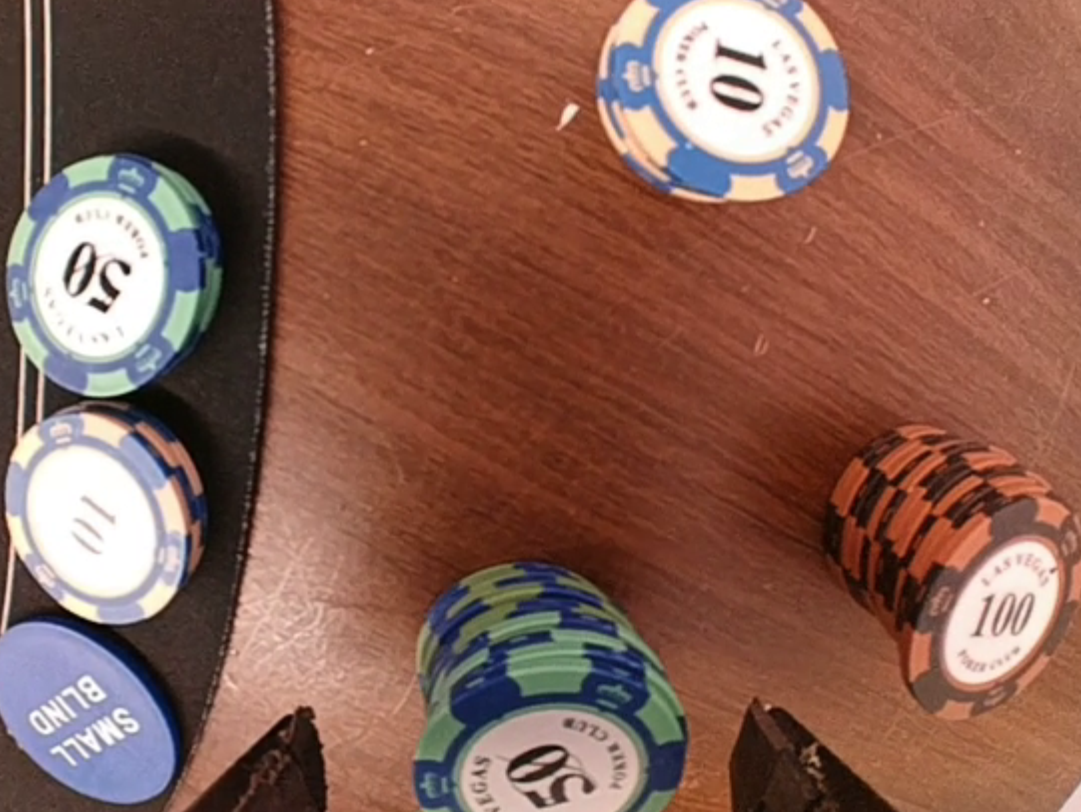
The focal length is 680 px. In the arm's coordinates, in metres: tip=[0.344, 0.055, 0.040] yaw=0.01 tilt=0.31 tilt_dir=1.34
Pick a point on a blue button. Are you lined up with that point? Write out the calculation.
Blue button: pixel (80, 711)
Where the gripper would land: (536, 753)
Error right in the image ≈ -0.096 m
Error up in the image ≈ -0.014 m (measured parallel to the ground, though from here the point appears above the landing spot)
Image right, in the arm's axes = (cos(yaw), sin(yaw)) = (cos(0.01), sin(0.01)) = (1.000, 0.010)
Image up, in the arm's axes = (-sin(yaw), cos(yaw)) = (-0.010, 1.000)
Move = error right × image right + error up × image up = -0.096 × (1.000, 0.010) + (-0.014) × (-0.010, 1.000) = (-0.096, -0.015) m
New position = tip + move = (0.344, 0.055) + (-0.096, -0.015) = (0.248, 0.040) m
Distance to move = √((-0.096)² + (-0.015)²) = 0.097 m
Lined up (within 0.02 m)? 0.097 ≥ 0.02, so no
